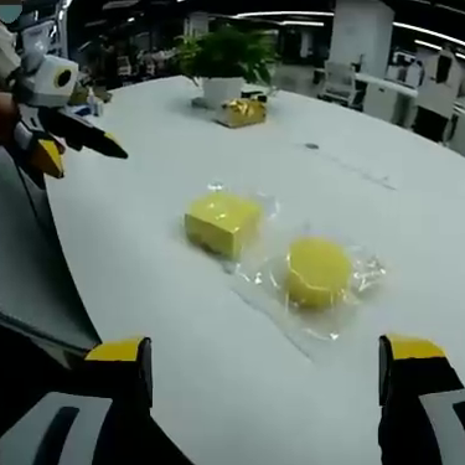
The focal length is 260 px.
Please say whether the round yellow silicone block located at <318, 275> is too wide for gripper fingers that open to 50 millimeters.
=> Yes.
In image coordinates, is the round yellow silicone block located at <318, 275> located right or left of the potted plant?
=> right
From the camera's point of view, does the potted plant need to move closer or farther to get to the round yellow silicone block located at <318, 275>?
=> closer
